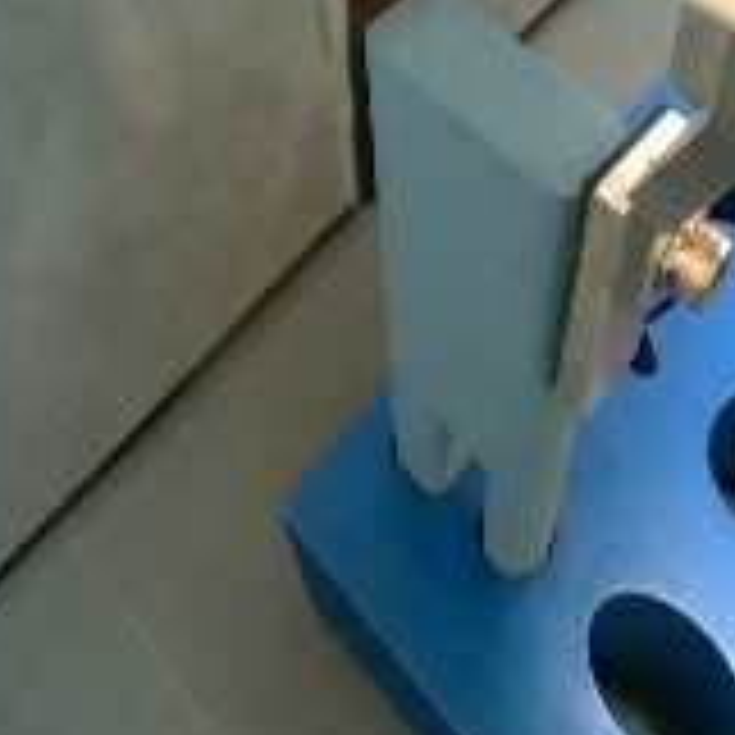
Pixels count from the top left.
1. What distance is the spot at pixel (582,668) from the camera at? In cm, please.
18.7 cm
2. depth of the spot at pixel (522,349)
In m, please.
0.136 m
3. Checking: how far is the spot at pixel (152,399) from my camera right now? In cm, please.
30.7 cm
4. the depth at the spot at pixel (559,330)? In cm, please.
13.1 cm
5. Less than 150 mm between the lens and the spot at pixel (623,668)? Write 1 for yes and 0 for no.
0
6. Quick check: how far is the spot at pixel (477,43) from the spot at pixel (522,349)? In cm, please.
4.3 cm
